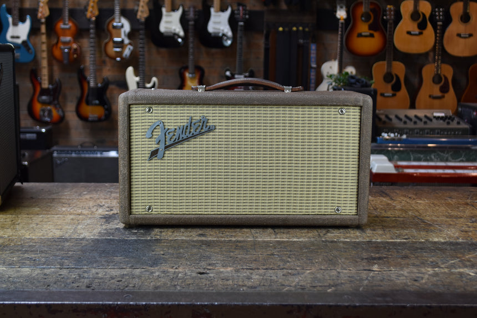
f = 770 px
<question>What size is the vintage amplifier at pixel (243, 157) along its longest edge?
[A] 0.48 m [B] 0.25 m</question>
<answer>A</answer>
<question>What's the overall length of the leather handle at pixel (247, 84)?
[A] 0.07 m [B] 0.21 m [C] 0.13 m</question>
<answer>B</answer>
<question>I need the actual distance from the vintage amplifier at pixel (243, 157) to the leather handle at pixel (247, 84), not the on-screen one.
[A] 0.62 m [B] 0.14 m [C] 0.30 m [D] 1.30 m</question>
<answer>B</answer>
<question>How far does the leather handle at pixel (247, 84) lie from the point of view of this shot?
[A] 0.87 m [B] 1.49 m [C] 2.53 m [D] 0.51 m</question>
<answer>B</answer>
